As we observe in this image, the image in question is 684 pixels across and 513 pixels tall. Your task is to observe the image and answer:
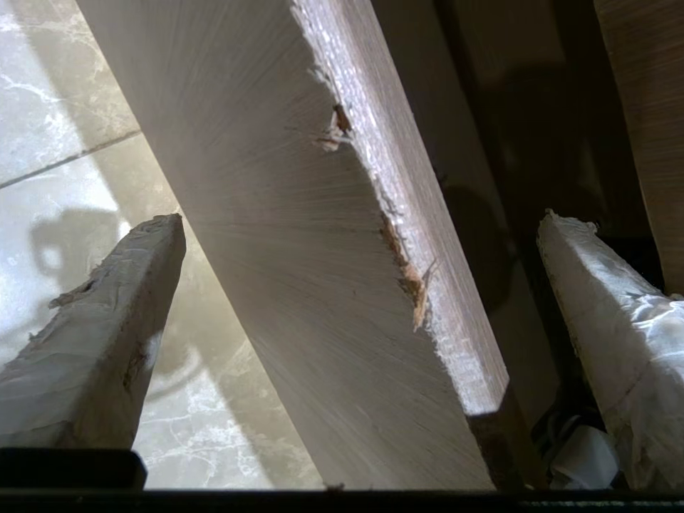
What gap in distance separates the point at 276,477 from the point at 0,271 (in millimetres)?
365

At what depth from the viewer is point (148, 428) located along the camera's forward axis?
47.5cm

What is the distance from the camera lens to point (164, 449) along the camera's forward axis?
481mm

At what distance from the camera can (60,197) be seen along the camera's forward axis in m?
0.427

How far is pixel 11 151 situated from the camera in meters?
0.410

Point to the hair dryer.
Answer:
(586, 455)

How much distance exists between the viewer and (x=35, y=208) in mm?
420

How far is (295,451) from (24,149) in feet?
1.418

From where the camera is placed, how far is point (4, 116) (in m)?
0.406

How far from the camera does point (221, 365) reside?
19.67 inches

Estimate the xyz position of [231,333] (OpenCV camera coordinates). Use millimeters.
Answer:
(-122, 84, 503)

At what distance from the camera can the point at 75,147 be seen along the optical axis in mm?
430

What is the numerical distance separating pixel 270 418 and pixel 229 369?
0.079 m

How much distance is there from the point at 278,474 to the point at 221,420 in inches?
3.98

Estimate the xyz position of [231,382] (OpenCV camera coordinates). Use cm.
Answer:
(-12.4, 14.0, 50.5)
